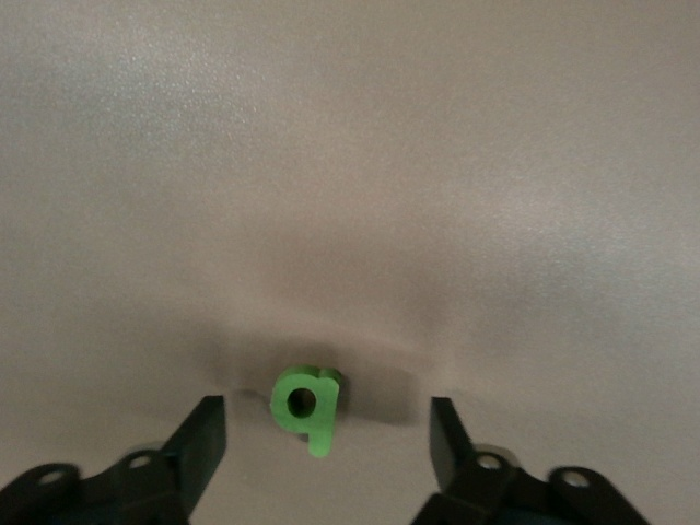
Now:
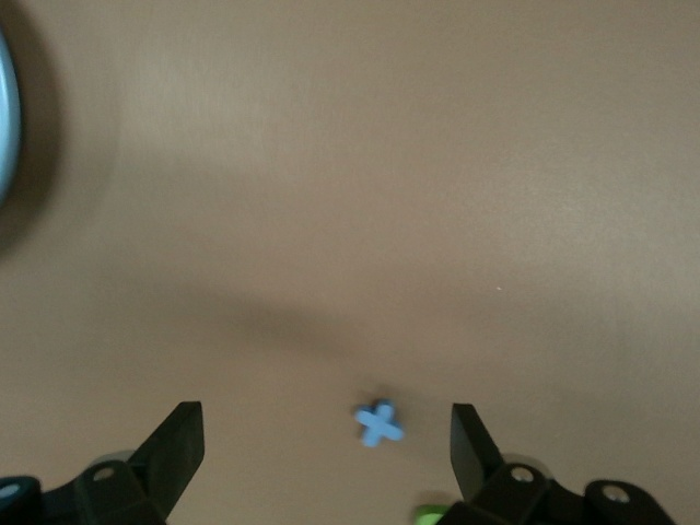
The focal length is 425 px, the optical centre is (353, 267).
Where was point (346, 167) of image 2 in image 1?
[283, 302]
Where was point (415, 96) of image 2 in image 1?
[397, 201]
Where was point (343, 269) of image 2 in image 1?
[275, 447]
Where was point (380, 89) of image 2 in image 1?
[342, 185]
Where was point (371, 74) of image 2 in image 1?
[329, 161]
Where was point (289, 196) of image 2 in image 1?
[193, 339]
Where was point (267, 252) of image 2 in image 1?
[158, 417]
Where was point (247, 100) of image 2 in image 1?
[125, 186]
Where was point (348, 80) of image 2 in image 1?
[292, 167]
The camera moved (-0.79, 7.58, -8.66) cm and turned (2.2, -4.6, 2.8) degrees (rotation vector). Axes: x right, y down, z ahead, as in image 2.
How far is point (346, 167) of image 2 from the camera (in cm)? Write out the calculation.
Same point in image 1: (283, 302)
Lens distortion: small
With the camera's turn undone = (283, 302) rotated by (-2.2, 4.6, -2.8) degrees = (320, 321)
Disparity in y = 321 − 167 = 154 px
Pixels from centre = 321 − 267 = 54 px
Depth = (focal length × move down − pixels from centre × move ahead) ÷ disparity = (425 × 7.58 − 54 × (-8.66)) ÷ 154 = (3221.5 − (-467.64)) ÷ 154 = 3689.14 ÷ 154 = 24.0 cm
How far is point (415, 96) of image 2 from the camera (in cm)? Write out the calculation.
Same point in image 1: (397, 201)
Lens distortion: small
With the camera's turn undone = (397, 201) rotated by (-2.2, 4.6, -2.8) degrees = (429, 214)
Disparity in y = 214 − 96 = 118 px
Pixels from centre = 214 − 267 = -53 px
Depth = (focal length × move down − pixels from centre × move ahead) ÷ disparity = (425 × 7.58 − (-53) × (-8.66)) ÷ 118 = (3221.5 − 458.98) ÷ 118 = 2762.52 ÷ 118 = 23.4 cm
